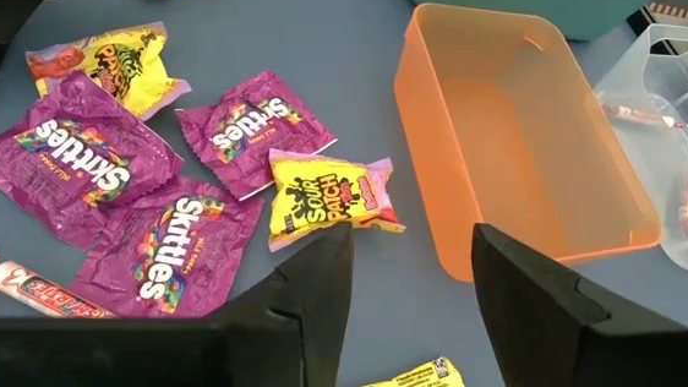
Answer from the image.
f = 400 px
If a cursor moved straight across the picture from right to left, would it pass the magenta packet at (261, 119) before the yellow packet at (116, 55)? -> yes
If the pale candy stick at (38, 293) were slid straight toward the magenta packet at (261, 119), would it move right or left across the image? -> right
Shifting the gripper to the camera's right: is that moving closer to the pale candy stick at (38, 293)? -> no
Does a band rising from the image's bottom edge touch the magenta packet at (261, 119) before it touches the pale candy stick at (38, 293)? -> no
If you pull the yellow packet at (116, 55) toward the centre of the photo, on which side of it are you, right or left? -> right
